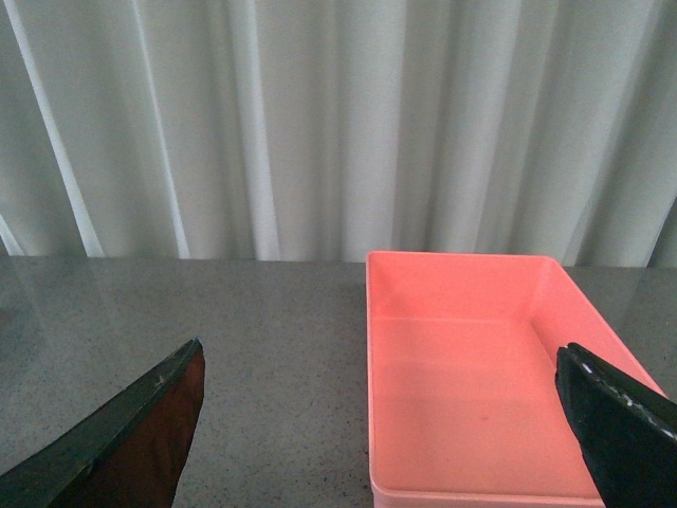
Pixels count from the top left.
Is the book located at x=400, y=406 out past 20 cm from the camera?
Not found
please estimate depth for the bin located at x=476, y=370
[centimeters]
About 49.4 cm
